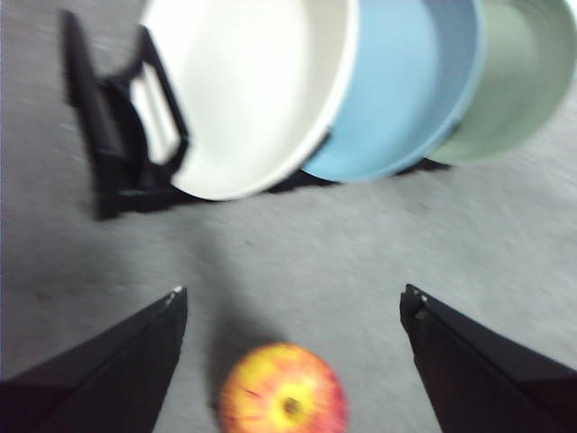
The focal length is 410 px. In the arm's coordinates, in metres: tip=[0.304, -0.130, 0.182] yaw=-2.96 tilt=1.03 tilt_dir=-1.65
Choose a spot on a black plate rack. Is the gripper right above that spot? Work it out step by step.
Black plate rack: pixel (109, 135)
Where the gripper would land: (189, 405)
Error right in the picture ≈ -0.085 m
Error up in the picture ≈ 0.131 m
Picture right, in the arm's axes = (cos(yaw), sin(yaw)) = (cos(-2.96), sin(-2.96)) = (-0.984, -0.181)
Picture up, in the arm's axes = (-sin(yaw), cos(yaw)) = (0.181, -0.984)
Move = error right · picture right + error up · picture up = -0.085 · (-0.984, -0.181) + 0.131 · (0.181, -0.984) = (0.107, -0.114) m
Goal = tip + move = (0.304, -0.130) + (0.107, -0.114) = (0.411, -0.244) m
Distance to move = √(0.107² + (-0.114)²) = 0.156 m
Lined up (within 0.02 m)? 0.156 ≥ 0.02, so no
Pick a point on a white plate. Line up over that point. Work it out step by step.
White plate: pixel (262, 90)
Where the gripper would land: (189, 405)
Error right in the picture ≈ 0.005 m
Error up in the picture ≈ 0.200 m
Picture right, in the arm's axes = (cos(yaw), sin(yaw)) = (cos(-2.96), sin(-2.96)) = (-0.984, -0.181)
Picture up, in the arm's axes = (-sin(yaw), cos(yaw)) = (0.181, -0.984)
Move = error right · picture right + error up · picture up = 0.005 · (-0.984, -0.181) + 0.200 · (0.181, -0.984) = (0.031, -0.198) m
Goal = tip + move = (0.304, -0.130) + (0.031, -0.198) = (0.335, -0.328) m
Distance to move = √(0.031² + (-0.198)²) = 0.200 m
Lined up before moving (within 0.02 m)? 0.200 ≥ 0.02, so no
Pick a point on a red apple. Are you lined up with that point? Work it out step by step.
Red apple: pixel (284, 392)
Where the gripper would land: (189, 405)
Error right in the picture ≈ 0.040 m
Error up in the picture ≈ -0.002 m
Picture right, in the arm's axes = (cos(yaw), sin(yaw)) = (cos(-2.96), sin(-2.96)) = (-0.984, -0.181)
Picture up, in the arm's axes = (-sin(yaw), cos(yaw)) = (0.181, -0.984)
Move = error right · picture right + error up · picture up = 0.040 · (-0.984, -0.181) + (-0.002) · (0.181, -0.984) = (-0.040, -0.005) m
Goal = tip + move = (0.304, -0.130) + (-0.040, -0.005) = (0.264, -0.135) m
Distance to move = √((-0.040)² + (-0.005)²) = 0.040 m
Lined up (within 0.02 m)? 0.040 ≥ 0.02, so no
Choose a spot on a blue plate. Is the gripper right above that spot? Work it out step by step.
Blue plate: pixel (406, 100)
Where the gripper would land: (189, 405)
Error right in the picture ≈ 0.126 m
Error up in the picture ≈ 0.226 m
Picture right, in the arm's axes = (cos(yaw), sin(yaw)) = (cos(-2.96), sin(-2.96)) = (-0.984, -0.181)
Picture up, in the arm's axes = (-sin(yaw), cos(yaw)) = (0.181, -0.984)
Move = error right · picture right + error up · picture up = 0.126 · (-0.984, -0.181) + 0.226 · (0.181, -0.984) = (-0.083, -0.245) m
Goal = tip + move = (0.304, -0.130) + (-0.083, -0.245) = (0.221, -0.375) m
Distance to move = √((-0.083)² + (-0.245)²) = 0.259 m
Lined up (within 0.02 m)? 0.259 ≥ 0.02, so no
